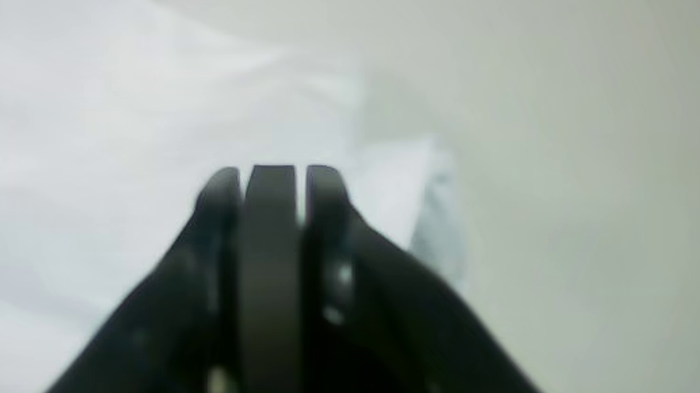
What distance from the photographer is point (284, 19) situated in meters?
0.22

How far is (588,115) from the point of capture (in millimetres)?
236

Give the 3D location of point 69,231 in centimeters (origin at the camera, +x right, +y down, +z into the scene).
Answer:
(-7.2, 0.9, 19.0)

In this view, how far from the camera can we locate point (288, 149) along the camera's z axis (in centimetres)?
21.0

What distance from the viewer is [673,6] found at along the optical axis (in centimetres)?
25.2

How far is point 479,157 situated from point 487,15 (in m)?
0.05

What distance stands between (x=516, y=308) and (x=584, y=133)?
0.06 metres

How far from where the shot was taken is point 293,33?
221 millimetres

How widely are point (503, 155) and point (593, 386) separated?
0.240ft

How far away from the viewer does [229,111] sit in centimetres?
21.0

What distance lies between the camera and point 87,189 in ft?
0.64

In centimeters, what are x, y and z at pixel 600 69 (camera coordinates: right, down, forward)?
(7.9, -3.9, 24.1)

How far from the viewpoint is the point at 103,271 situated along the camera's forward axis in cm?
18.7

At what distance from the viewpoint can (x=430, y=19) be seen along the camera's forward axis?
0.23 meters

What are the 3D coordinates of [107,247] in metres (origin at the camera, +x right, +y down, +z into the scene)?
(-0.062, 0.013, 0.190)
